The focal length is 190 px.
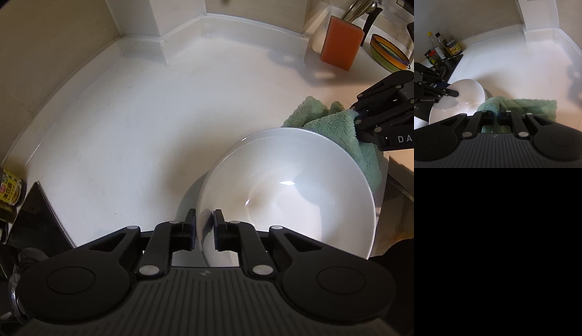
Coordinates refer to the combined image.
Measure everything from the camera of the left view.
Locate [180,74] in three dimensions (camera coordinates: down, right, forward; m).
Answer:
(-0.182, -0.050, 0.327)

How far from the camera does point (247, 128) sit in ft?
0.859

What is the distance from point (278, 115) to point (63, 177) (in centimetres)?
36.8

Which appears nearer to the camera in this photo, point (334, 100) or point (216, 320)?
point (216, 320)

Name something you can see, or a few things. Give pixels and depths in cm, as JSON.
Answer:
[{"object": "white bowl", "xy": [297, 186], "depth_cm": 18.5}]

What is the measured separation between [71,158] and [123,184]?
0.463 feet

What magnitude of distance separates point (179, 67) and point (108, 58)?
0.201 metres

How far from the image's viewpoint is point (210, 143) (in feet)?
0.847

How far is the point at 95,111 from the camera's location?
1.052 feet

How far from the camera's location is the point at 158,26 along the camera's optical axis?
0.284 m

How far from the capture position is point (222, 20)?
33.1 centimetres

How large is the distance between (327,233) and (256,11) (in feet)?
1.325

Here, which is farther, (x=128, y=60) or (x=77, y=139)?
(x=128, y=60)

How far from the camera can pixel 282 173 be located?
0.184 metres

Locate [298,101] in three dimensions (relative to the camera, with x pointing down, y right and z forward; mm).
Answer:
(-115, 147, 274)

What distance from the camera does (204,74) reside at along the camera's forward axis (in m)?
0.319

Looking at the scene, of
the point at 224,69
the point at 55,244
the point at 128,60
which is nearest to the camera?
the point at 55,244

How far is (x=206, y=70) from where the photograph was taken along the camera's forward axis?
324 millimetres
